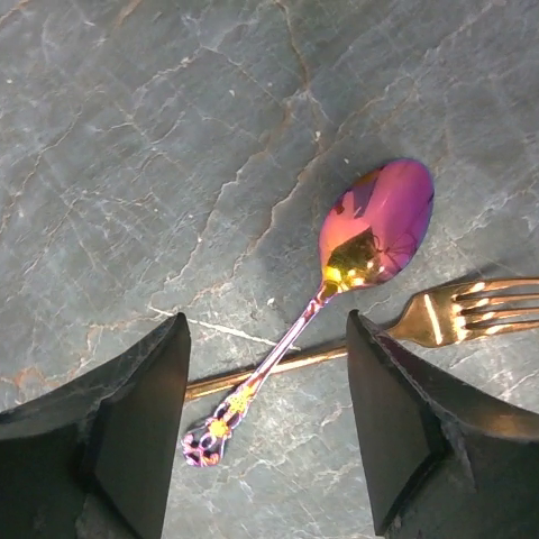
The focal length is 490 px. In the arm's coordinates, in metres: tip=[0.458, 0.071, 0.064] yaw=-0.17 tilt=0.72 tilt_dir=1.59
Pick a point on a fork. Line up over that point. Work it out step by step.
Fork: pixel (448, 317)
Going straight down, the gripper lands at: (290, 288)
Offset right in the picture ≈ 0.063 m
Offset up in the picture ≈ -0.010 m
Picture right, in the arm's axes = (cos(yaw), sin(yaw)) = (cos(-0.17), sin(-0.17)) = (0.986, -0.169)
Picture up, in the arm's axes = (-sin(yaw), cos(yaw)) = (0.169, 0.986)
Move = offset right · picture right + offset up · picture up = 0.063 · (0.986, -0.169) + (-0.010) · (0.169, 0.986) = (0.060, -0.021) m
New position = tip + move = (0.458, 0.071) + (0.060, -0.021) = (0.518, 0.050) m
Distance to move = √(0.060² + (-0.021)²) = 0.064 m
Lined up before the move (within 0.02 m)? 0.064 ≥ 0.02, so no
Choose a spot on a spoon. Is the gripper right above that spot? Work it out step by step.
Spoon: pixel (378, 216)
Going straight down, the gripper lands at: (290, 288)
Offset right in the picture ≈ 0.034 m
Offset up in the picture ≈ 0.031 m
Picture right, in the arm's axes = (cos(yaw), sin(yaw)) = (cos(-0.17), sin(-0.17)) = (0.986, -0.169)
Picture up, in the arm's axes = (-sin(yaw), cos(yaw)) = (0.169, 0.986)
Move = offset right · picture right + offset up · picture up = 0.034 · (0.986, -0.169) + 0.031 · (0.169, 0.986) = (0.039, 0.025) m
New position = tip + move = (0.458, 0.071) + (0.039, 0.025) = (0.497, 0.096) m
Distance to move = √(0.039² + 0.025²) = 0.046 m
Lined up (within 0.02 m)? 0.046 ≥ 0.02, so no
